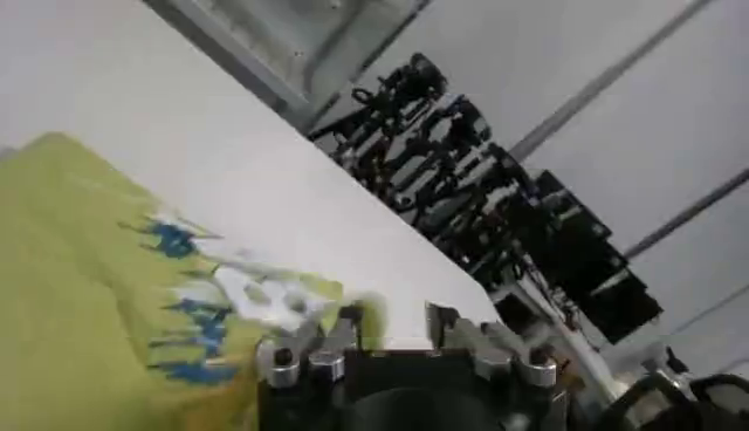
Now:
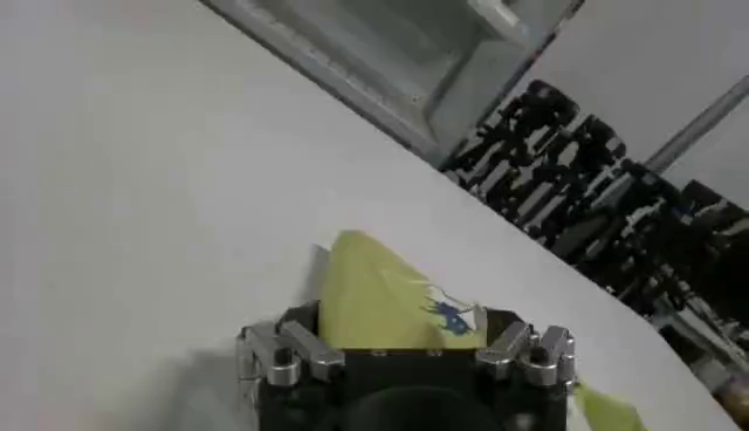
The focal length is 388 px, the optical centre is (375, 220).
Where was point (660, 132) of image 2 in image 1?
[524, 125]
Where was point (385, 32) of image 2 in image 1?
out of view
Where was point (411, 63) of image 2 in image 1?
[295, 14]
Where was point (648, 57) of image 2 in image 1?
[520, 53]
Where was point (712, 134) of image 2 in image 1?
[562, 132]
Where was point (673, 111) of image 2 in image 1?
[535, 107]
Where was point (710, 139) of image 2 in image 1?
[561, 137]
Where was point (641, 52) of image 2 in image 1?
[515, 47]
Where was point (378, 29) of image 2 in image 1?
out of view
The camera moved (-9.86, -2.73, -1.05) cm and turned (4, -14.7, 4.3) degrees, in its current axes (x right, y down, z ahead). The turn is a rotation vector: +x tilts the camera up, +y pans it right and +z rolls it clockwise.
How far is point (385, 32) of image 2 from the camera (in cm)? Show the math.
Same point in image 1: out of view, so can't triangulate
Depth ≈ 127.3 cm
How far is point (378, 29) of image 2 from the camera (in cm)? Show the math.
Same point in image 1: out of view, so can't triangulate
Depth ≈ 127.1 cm
